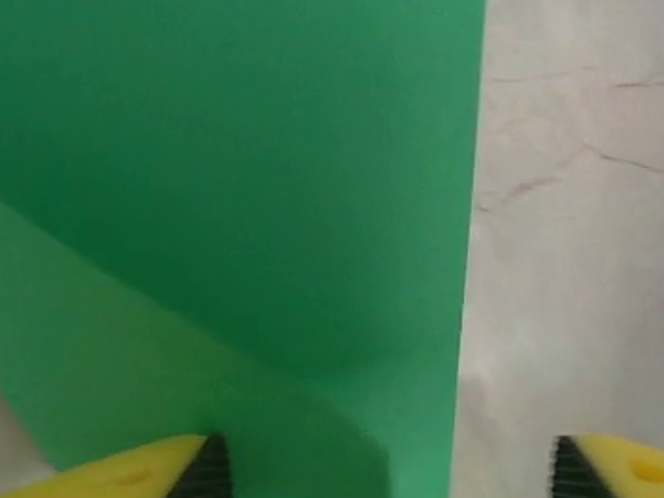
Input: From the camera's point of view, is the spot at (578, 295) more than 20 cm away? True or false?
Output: False.
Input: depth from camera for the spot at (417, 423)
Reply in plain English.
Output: Somewhere near 14.0 cm.
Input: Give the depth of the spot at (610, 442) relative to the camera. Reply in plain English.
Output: 8.5 cm or so.
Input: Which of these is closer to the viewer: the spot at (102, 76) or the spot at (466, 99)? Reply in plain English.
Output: Going with the spot at (102, 76).
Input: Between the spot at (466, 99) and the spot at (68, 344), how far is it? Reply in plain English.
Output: approx 8.0 cm
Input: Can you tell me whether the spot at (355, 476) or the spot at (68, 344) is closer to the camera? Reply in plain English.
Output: That's the spot at (68, 344).
